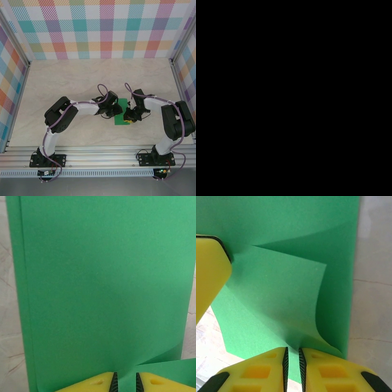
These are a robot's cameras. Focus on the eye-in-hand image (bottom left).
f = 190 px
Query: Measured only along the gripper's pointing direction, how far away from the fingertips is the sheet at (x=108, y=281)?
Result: 8 mm
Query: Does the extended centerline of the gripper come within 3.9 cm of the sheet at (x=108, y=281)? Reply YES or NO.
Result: NO
